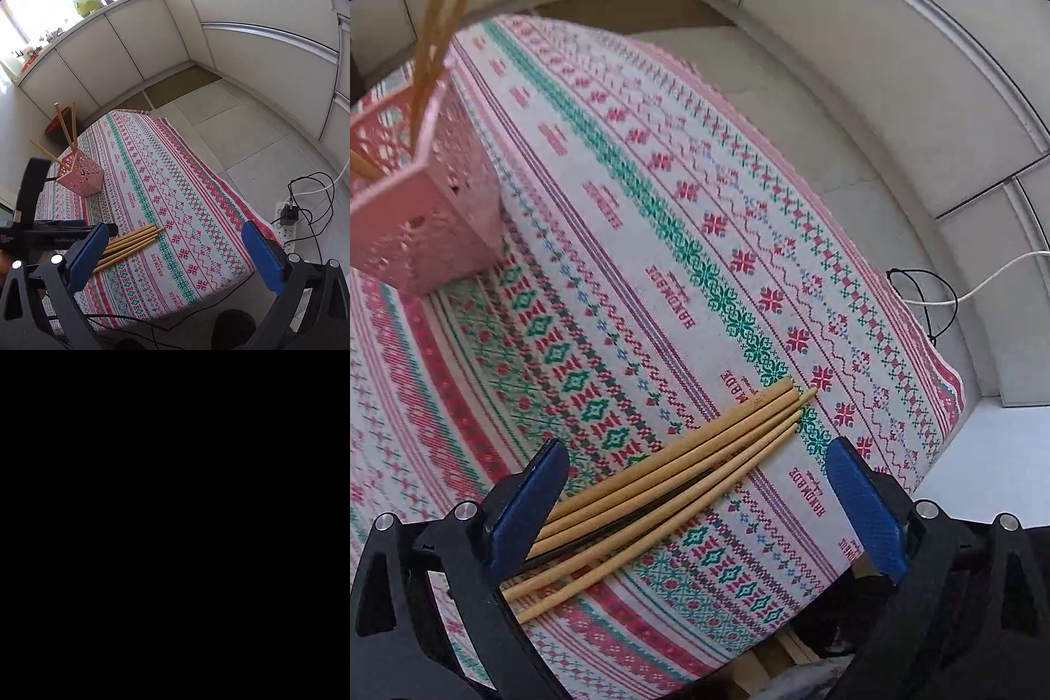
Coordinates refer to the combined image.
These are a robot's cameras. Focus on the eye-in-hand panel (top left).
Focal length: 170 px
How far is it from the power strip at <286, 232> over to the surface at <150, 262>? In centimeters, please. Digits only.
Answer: 37.4
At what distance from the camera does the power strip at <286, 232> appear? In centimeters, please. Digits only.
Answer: 36.6
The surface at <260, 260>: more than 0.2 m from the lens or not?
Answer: no
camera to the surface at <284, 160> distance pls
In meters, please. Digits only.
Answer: 0.507
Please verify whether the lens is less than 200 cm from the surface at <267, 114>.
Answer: yes
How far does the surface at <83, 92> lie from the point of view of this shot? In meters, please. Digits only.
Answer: 0.984
